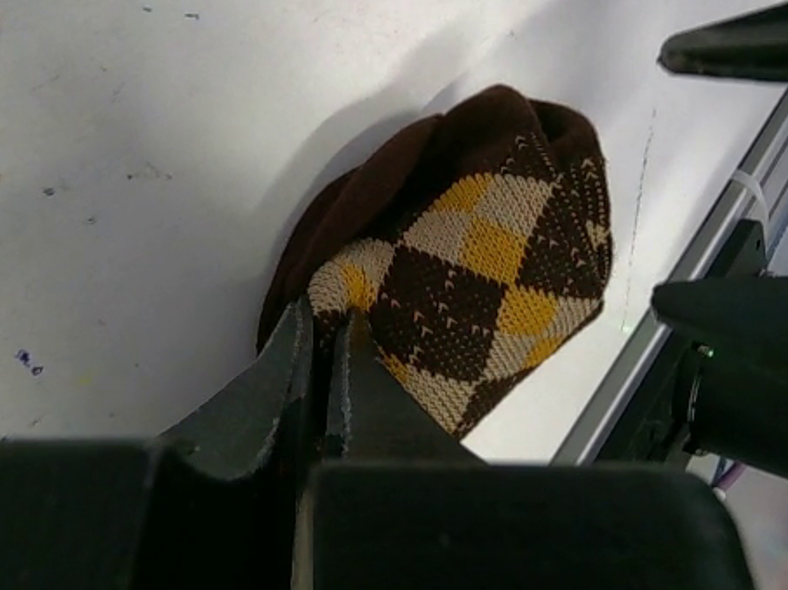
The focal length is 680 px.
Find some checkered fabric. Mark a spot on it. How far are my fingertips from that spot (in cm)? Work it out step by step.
Where the fingertips would meet: pixel (332, 322), depth ≈ 14.9 cm
Checkered fabric: pixel (472, 281), depth ≈ 14.4 cm
Ahead = object depth - fingertip depth = 14.4 - 14.9 = -0.5 cm
Right of the fingertips ≈ 3.0 cm
Down from the fingertips ≈ -0.9 cm
Total distance = sqrt(ahead^2 + right^2 + down^2) = sqrt((-0.5)^2 + 3.0^2 + (-0.9)^2) = 3.2 cm
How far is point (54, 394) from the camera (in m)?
0.133
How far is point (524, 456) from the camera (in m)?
0.261
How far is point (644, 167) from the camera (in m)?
0.294
